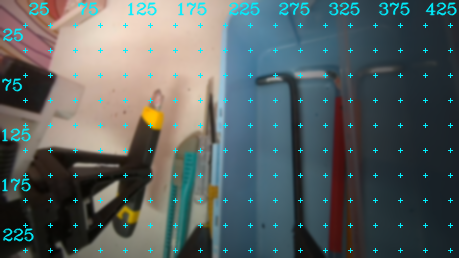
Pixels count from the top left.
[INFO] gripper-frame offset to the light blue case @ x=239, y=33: left: 0cm, then up: 7cm, then forward: 15cm
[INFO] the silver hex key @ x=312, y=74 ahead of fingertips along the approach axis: 15cm
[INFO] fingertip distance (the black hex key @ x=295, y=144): 12cm
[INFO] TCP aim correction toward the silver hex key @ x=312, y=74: right: 7cm, then up: 3cm
